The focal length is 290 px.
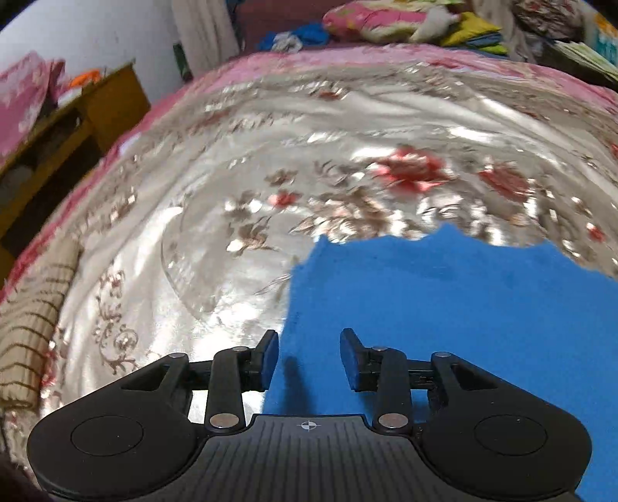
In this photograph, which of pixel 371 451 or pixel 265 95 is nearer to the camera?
pixel 371 451

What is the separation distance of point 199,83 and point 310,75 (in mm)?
547

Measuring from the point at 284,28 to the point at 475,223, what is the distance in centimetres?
196.2

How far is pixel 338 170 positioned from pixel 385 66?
1.565ft

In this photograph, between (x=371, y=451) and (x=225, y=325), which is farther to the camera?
(x=225, y=325)

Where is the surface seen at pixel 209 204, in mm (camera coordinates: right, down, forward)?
(-128, -79, 346)

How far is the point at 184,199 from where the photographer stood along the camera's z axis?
0.364 metres

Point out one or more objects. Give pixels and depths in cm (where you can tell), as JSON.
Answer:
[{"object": "beige striped cloth", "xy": [27, 320]}, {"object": "garment", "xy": [463, 316], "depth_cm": 19.4}]

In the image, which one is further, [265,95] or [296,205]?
[265,95]

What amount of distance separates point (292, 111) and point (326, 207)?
0.909 ft

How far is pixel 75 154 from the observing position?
2.728ft

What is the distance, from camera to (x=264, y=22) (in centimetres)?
142.6

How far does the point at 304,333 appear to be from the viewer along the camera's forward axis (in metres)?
0.199

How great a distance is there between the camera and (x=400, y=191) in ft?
1.020

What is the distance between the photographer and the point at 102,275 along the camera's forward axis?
0.318 meters

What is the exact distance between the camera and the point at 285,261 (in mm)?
278

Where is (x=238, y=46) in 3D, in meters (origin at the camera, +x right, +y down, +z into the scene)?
(-0.519, -1.600, 1.599)

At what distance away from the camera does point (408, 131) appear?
0.379m
